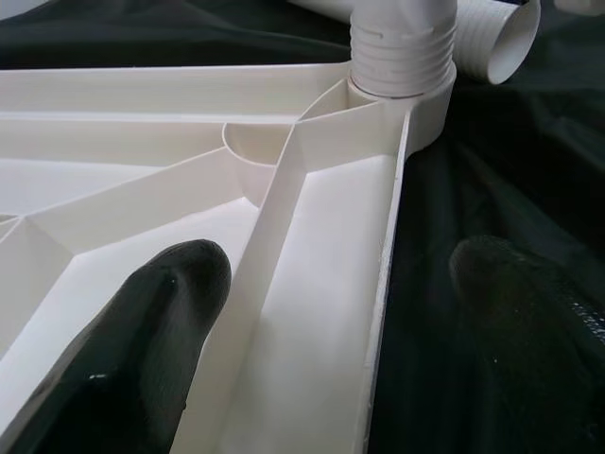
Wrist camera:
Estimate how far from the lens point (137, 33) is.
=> 12.4 inches
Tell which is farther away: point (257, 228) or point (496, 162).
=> point (496, 162)
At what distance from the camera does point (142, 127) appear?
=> 8.6 inches
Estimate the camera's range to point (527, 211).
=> 6.5 inches
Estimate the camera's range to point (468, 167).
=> 7.5 inches
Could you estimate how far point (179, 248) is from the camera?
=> 3.6 inches
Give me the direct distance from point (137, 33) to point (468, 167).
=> 11.2 inches
